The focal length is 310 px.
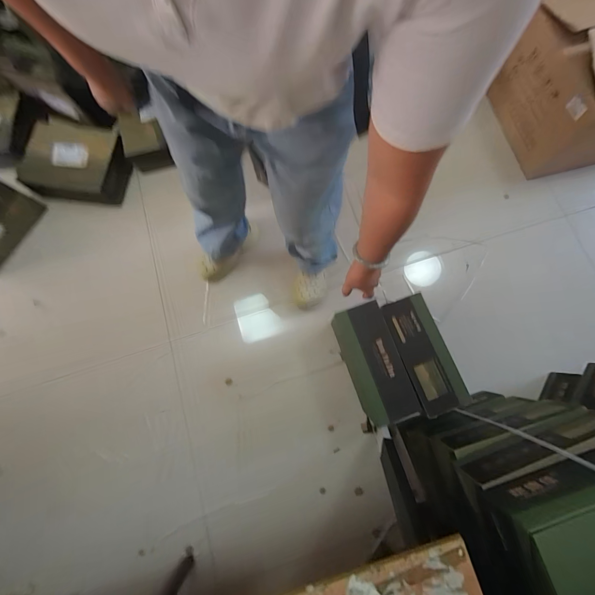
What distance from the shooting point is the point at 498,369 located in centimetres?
142.2

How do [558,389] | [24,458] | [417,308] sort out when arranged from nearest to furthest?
[417,308]
[558,389]
[24,458]

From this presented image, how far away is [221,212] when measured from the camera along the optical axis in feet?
2.50

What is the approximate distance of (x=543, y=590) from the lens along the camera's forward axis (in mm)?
427

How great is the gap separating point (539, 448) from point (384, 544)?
66.4cm

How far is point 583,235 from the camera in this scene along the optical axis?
1209 millimetres

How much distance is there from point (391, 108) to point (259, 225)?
3.180 feet

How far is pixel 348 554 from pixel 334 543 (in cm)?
4.8

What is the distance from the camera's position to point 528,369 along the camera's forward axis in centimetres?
131.9

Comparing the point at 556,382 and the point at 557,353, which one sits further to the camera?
the point at 557,353

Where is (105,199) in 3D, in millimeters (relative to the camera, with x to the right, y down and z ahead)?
(-733, -384, 1219)

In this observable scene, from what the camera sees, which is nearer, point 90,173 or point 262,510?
point 262,510

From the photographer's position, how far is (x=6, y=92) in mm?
1275

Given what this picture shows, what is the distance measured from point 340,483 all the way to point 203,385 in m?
0.57

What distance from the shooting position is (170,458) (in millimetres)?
1098

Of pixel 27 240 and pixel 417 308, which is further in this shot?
pixel 27 240

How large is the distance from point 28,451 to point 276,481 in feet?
3.03

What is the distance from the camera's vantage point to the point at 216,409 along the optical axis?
3.670ft

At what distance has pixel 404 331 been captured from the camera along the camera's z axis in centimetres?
87.4

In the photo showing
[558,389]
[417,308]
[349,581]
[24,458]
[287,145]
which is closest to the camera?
[349,581]

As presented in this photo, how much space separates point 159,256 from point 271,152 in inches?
34.11

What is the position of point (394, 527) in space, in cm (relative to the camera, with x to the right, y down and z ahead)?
(31.6, 73.4, 101.9)

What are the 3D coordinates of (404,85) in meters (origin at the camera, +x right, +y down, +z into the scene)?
(0.081, -0.161, 0.220)
